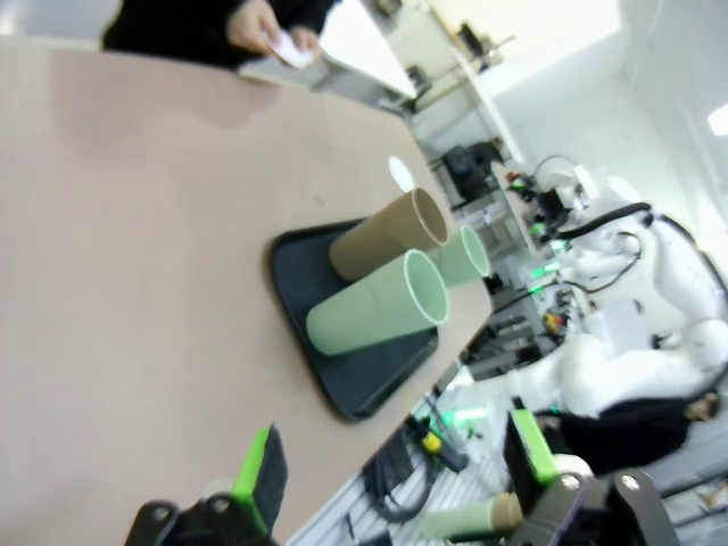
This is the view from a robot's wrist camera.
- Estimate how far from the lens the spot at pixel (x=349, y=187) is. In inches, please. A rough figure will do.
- approximately 29 inches
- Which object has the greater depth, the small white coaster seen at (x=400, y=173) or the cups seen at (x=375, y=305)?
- the small white coaster
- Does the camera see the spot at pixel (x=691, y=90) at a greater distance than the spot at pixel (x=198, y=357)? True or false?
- true
